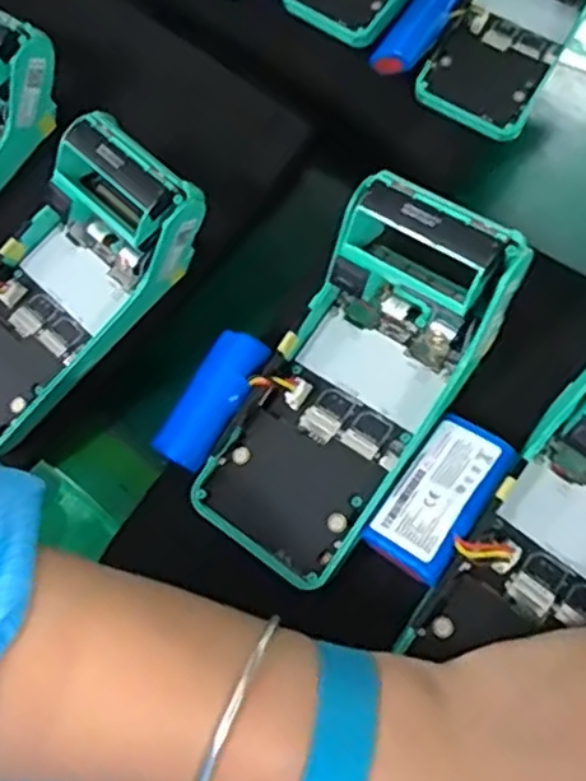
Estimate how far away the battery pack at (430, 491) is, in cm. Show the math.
Opposite edges: (486, 430), (394, 563)
True size ≈ 6.8 cm
Apparent size = √((486 − 394)² + (563 − 430)²) = 162 px
Focal length ≈ 770 px
Distance from the camera = focal length × true size / apparent size = 770 × 6.8 / 162 = 32.3 cm
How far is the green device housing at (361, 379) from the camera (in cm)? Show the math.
Opposite edges: (458, 204), (260, 562)
True size ≈ 18.2 cm
Apparent size = √((458 − 260)² + (562 − 204)²) = 409 px
Distance from the camera = focal length × true size / apparent size = 770 × 18.2 / 409 = 34.3 cm
